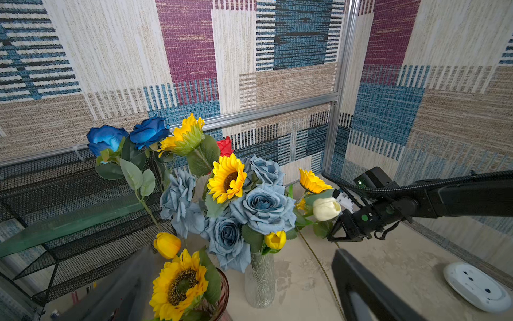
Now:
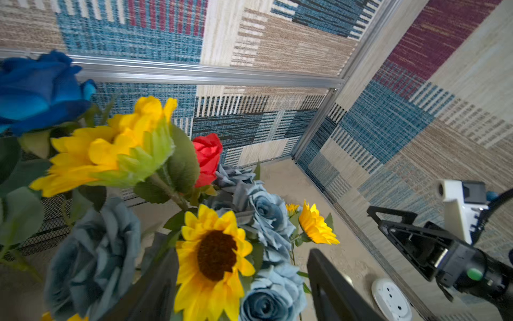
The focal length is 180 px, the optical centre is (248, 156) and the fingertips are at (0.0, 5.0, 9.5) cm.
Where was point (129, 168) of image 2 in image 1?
[186, 140]
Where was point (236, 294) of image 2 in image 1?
[238, 195]
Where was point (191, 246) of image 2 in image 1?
[219, 180]
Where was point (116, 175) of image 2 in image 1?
[182, 143]
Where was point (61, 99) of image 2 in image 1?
[160, 129]
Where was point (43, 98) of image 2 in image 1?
[154, 129]
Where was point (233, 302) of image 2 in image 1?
[236, 198]
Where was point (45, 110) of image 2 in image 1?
[155, 134]
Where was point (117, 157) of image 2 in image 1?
[182, 135]
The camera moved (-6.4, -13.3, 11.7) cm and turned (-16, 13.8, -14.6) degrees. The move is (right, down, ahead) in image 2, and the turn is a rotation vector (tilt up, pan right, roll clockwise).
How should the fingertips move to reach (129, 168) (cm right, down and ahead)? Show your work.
In image 1: (186, 140)
Lens distortion: small
Corrected for the turn = (186, 140) rotated by (16, -13.8, 14.6) degrees = (139, 56)
Parallax in y = 56 - 168 = -112 px
Pixels from centre = 56 - 156 = -100 px
Depth = (focal length · move down - pixels from centre · move ahead) / parallax = (180 · (-13.3) - (-100) · 11.7) / (-112) = (-2394 - (-1170)) / (-112) = -1224 / (-112) = 10.9 cm
Right of the camera = (x - centre x) · depth / focal length = (129 - 248) · 10.9 / 180 = -7.2 cm
Down from the camera = (y - centre y) · depth / focal length = (168 - 156) · 10.9 / 180 = 0.7 cm
From the fingertips = (right, down, depth) - fingertips = (-7.2, 0.7, 10.9) - (0.0, 5.0, 9.5) = (-7.2, -4.3, 1.4) cm
If I closed now, would that point be between the fingertips? no
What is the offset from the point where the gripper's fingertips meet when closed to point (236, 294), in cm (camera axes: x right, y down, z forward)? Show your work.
In image 1: (238, 195)
Lens distortion: small
Corrected for the turn = (238, 195) rotated by (16, -13.8, 14.6) degrees = (190, 135)
Parallax in y = 135 - 294 = -159 px
Pixels from centre = 135 - 156 = -21 px
Depth = (focal length · move down - pixels from centre · move ahead) / parallax = (180 · (-13.3) - (-21) · 11.7) / (-159) = (-2394 - (-245.7)) / (-159) = -2148.3 / (-159) = 13.5 cm
Right of the camera ≈ -0.9 cm
Down from the camera ≈ 9.7 cm
From the fingertips = (right, down, depth) - fingertips = (-0.9, 9.7, 13.5) - (0.0, 5.0, 9.5) = (-0.9, 4.7, 4.0) cm
If I closed now, would that point be between the fingertips? no
